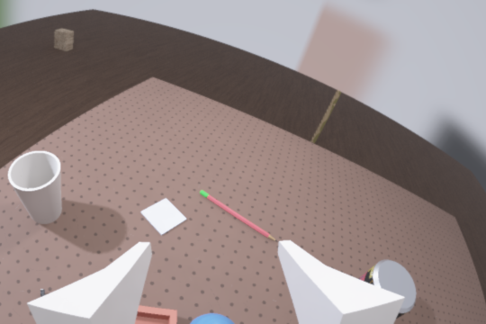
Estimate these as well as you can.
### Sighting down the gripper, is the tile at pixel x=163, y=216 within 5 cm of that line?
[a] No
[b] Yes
a

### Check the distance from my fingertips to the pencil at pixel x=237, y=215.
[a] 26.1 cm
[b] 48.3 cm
a

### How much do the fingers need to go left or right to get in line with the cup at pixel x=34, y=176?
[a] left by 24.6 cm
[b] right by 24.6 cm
a

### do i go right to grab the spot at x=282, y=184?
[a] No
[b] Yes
b

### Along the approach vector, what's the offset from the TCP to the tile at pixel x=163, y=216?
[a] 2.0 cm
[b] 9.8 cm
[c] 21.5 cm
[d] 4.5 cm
c

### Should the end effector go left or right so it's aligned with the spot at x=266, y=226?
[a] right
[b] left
a

